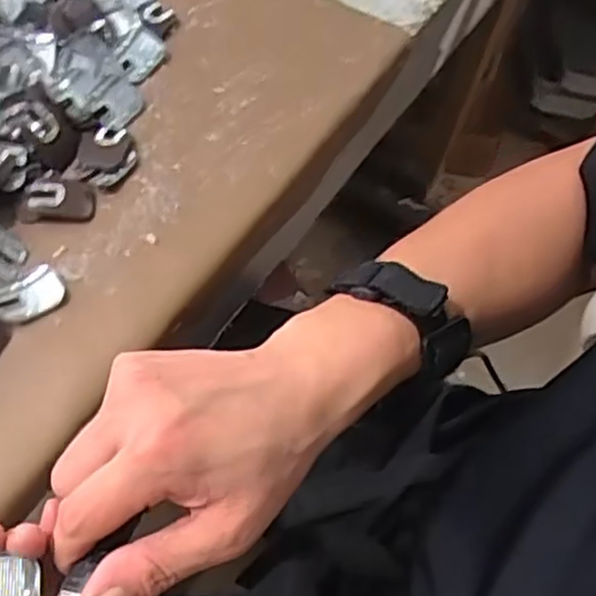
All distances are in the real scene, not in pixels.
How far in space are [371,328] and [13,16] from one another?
349mm

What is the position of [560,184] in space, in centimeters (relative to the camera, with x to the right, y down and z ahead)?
(13.3, -5.4, 39.5)

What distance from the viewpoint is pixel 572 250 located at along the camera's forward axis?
1.284ft

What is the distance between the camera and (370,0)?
1.957ft

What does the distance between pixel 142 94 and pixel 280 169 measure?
0.375 ft

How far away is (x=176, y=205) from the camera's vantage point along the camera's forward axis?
46.7 centimetres

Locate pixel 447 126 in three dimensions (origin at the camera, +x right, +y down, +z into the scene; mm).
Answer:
(242, -271, 1277)

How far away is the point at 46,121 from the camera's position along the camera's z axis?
1.524 ft

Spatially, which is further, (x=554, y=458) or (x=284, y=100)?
(x=284, y=100)

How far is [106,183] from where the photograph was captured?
46.6cm

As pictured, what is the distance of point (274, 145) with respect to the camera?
507mm

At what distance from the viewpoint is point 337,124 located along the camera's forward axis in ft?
1.74

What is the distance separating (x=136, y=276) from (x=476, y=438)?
27.6 centimetres

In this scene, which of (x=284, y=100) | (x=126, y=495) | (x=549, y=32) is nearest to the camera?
(x=126, y=495)

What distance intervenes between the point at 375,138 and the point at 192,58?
16.3 centimetres

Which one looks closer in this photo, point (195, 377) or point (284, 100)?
point (195, 377)

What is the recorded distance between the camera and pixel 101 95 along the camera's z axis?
19.78 inches

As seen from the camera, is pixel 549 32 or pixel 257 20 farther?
pixel 549 32

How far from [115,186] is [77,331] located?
108mm

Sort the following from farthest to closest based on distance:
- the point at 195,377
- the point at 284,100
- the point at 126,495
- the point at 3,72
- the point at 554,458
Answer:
the point at 284,100 → the point at 3,72 → the point at 554,458 → the point at 195,377 → the point at 126,495

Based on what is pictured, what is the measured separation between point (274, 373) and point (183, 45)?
0.34 metres

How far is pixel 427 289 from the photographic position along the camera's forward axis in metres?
0.34

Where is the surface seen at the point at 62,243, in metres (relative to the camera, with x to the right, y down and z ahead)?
(-0.147, -0.032, 0.444)
